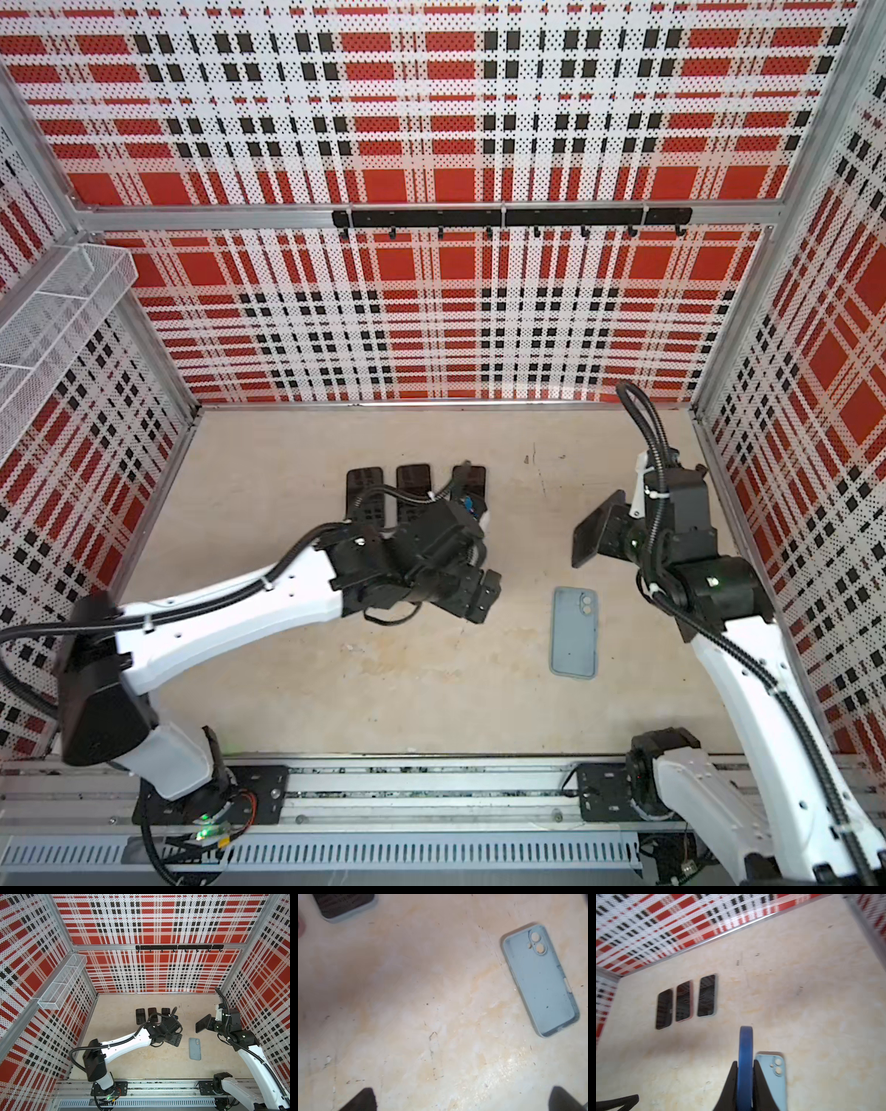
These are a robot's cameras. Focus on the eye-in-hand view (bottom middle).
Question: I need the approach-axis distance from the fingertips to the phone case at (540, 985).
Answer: around 7.8in

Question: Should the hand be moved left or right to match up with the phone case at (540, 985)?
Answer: right

